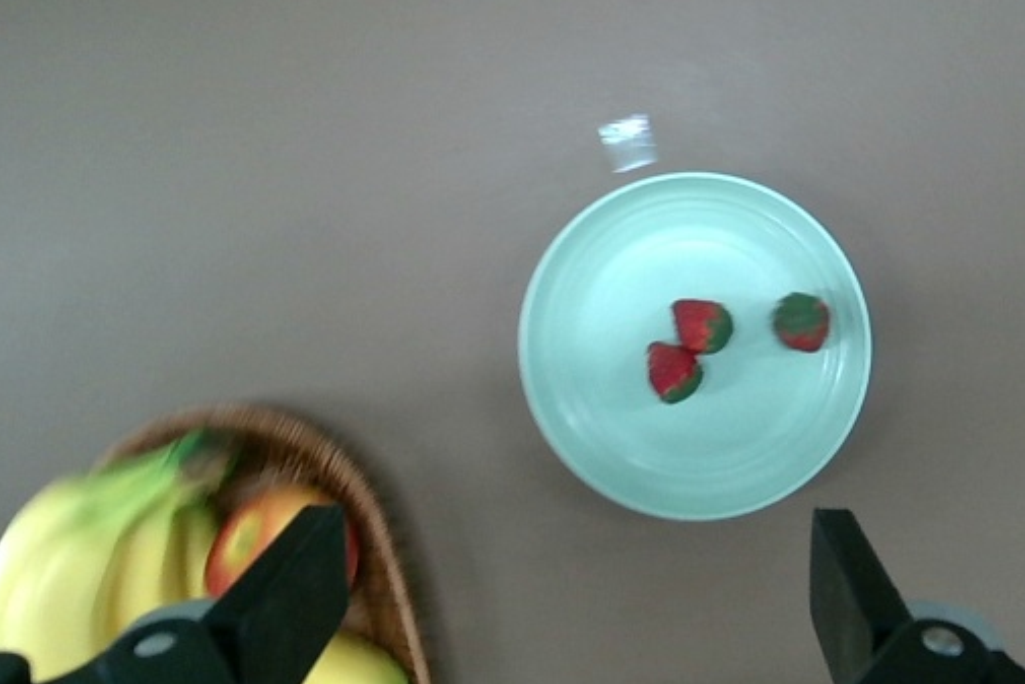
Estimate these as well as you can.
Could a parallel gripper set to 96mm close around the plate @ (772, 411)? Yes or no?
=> no
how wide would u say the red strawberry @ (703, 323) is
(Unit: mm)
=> 31
